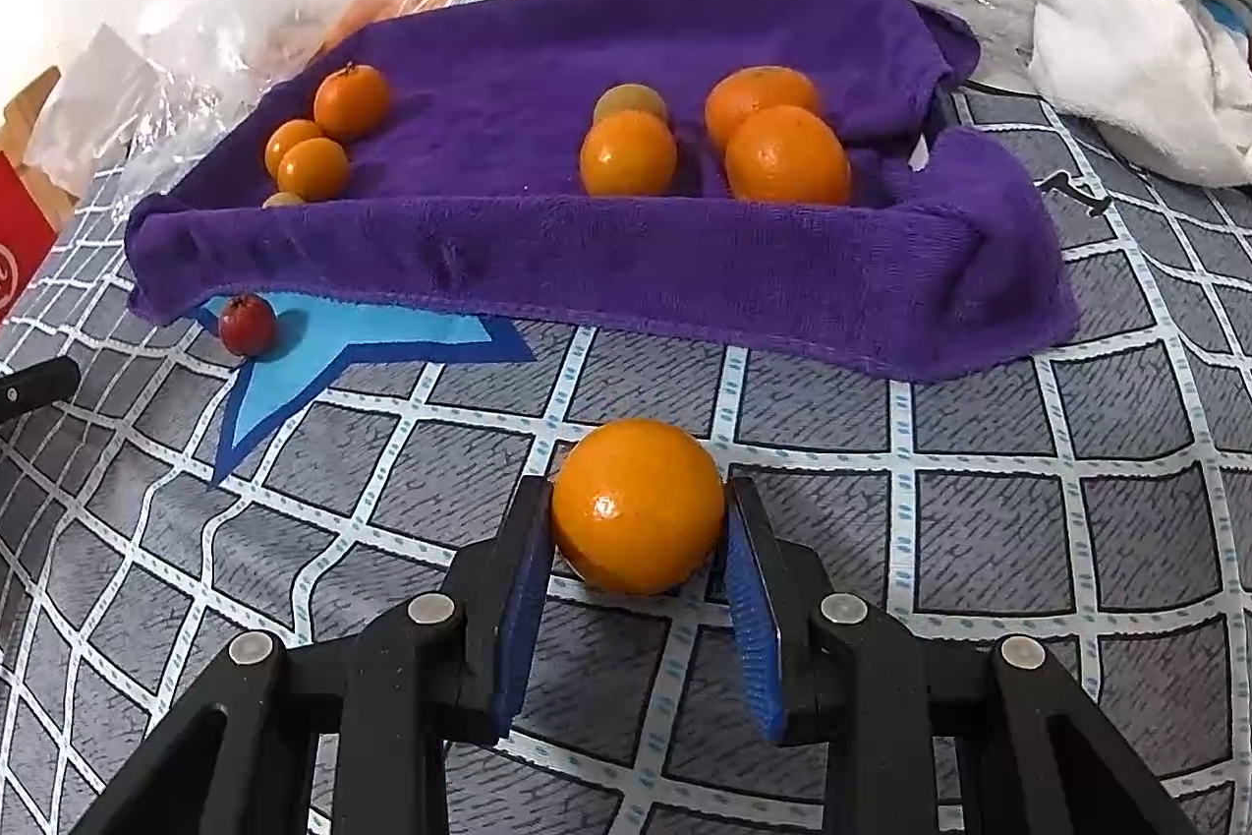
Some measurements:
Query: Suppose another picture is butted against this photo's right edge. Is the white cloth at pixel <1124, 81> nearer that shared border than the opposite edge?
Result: yes
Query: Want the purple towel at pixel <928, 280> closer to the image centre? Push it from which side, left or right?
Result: right
